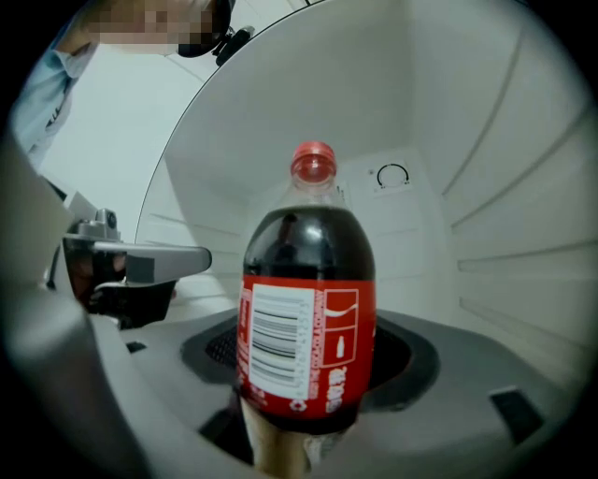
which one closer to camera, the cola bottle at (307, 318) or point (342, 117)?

the cola bottle at (307, 318)

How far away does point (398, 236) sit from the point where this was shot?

approx. 16.2cm

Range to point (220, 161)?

approx. 19.7cm

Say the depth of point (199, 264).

approx. 11.7cm

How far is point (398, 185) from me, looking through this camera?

approx. 16.9cm

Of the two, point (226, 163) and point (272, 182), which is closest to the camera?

point (226, 163)

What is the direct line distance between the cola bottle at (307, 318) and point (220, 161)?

approx. 25.4cm

